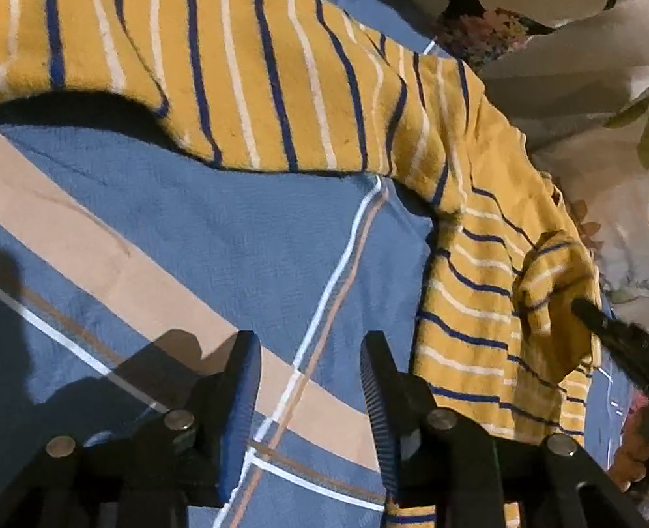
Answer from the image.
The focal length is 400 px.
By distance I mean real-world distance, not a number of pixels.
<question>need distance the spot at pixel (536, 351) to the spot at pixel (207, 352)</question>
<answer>About 31.4 centimeters</answer>
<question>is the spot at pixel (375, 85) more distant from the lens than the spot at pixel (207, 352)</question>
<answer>Yes</answer>
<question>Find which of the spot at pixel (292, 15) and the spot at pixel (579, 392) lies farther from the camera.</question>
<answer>The spot at pixel (579, 392)</answer>
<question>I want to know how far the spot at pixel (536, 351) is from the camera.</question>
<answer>About 33.8 centimeters</answer>
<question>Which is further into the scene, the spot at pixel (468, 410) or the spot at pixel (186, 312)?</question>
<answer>The spot at pixel (468, 410)</answer>
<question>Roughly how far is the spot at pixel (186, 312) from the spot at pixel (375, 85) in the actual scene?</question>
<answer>About 15.5 centimeters</answer>
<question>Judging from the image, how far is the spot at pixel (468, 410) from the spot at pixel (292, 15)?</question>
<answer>About 26.6 centimeters</answer>
